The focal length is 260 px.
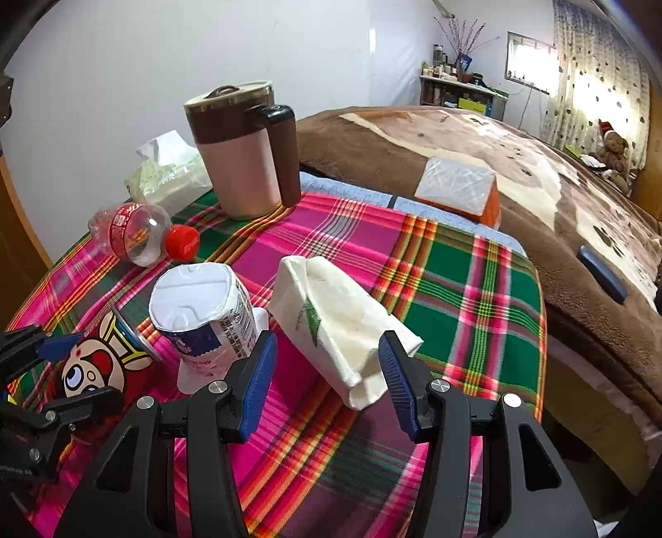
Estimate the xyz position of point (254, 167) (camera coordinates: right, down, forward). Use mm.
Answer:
(-62, -97, 209)

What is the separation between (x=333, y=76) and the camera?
3.919 feet

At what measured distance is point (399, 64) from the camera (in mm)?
1384

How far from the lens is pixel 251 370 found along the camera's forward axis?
3.40 inches

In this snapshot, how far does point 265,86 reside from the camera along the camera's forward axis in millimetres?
167

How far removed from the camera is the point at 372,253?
20.3 centimetres

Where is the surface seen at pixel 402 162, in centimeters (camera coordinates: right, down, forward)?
(15.8, -22.8, 46.2)

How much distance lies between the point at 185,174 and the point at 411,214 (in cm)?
25.9

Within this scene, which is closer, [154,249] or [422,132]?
[154,249]

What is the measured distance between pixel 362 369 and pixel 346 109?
2.652 ft

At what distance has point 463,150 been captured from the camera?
56.8 cm

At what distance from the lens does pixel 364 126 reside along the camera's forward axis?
1.910ft

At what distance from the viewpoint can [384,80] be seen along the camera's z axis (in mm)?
1414

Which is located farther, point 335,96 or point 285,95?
point 335,96

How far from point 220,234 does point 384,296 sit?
16.5cm

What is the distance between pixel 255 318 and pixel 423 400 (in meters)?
0.122

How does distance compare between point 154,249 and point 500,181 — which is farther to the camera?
point 500,181
